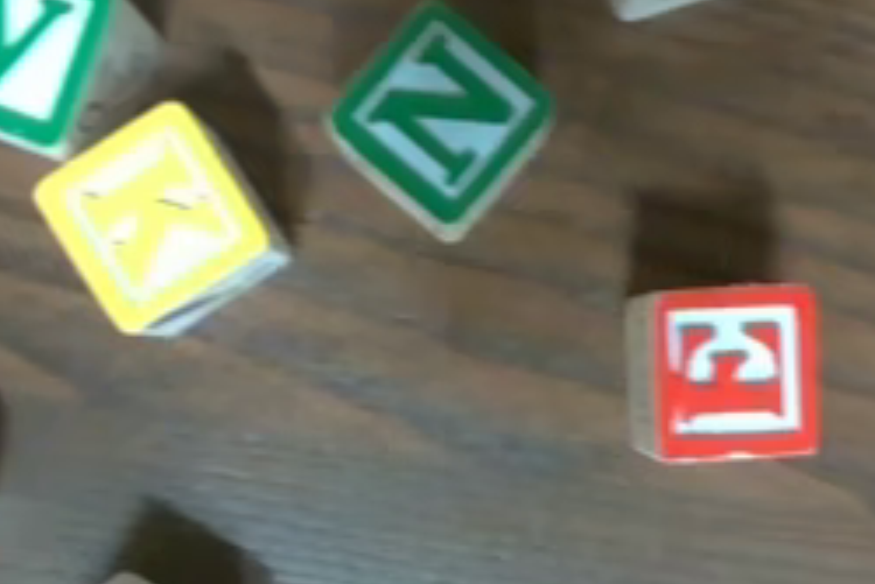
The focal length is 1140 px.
the green-edged block near 442,117, width
=> 0.032 m.
How far is the green-edged block near 442,117 from me, looking through this camera?
=> 0.196 m.
the depth at the green cube near 29,57?
=> 0.192 m.
